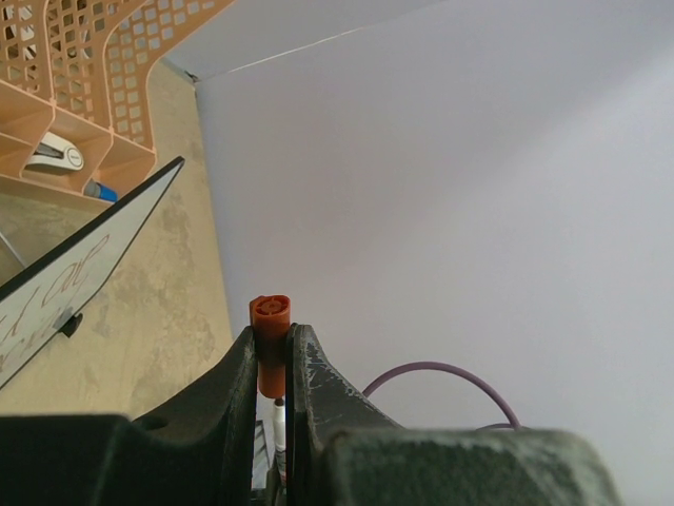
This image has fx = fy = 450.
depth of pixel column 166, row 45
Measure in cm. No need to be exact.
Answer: 56 cm.
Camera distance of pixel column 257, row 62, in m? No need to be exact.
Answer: 0.94 m.
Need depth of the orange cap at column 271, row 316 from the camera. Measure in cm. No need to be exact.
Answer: 13 cm.
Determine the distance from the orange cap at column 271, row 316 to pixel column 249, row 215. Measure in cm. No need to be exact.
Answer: 82 cm.
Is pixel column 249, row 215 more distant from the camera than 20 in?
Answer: Yes.
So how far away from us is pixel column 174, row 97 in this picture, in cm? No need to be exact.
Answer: 82 cm.
